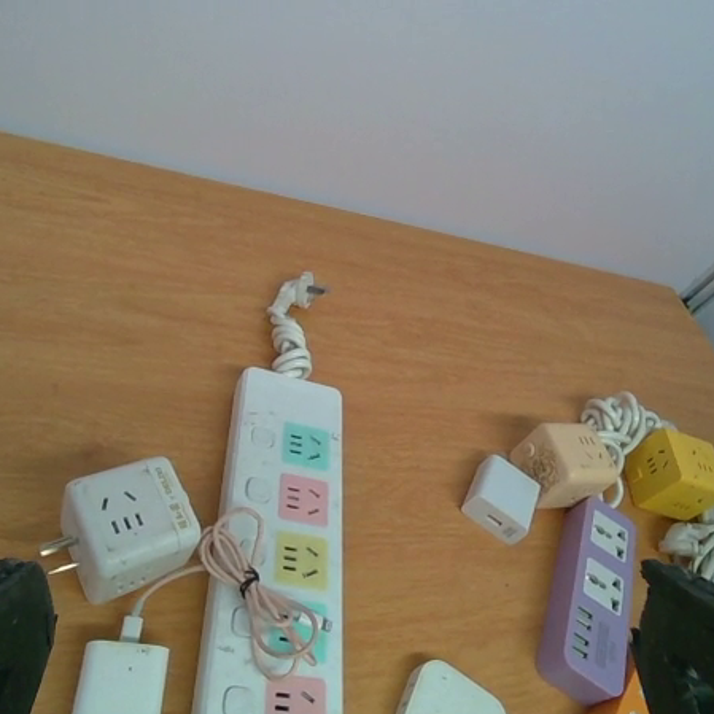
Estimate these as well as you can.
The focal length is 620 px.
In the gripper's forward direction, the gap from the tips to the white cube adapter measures 18 cm.
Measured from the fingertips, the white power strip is 29 cm away.
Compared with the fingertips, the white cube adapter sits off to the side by 11 cm left.
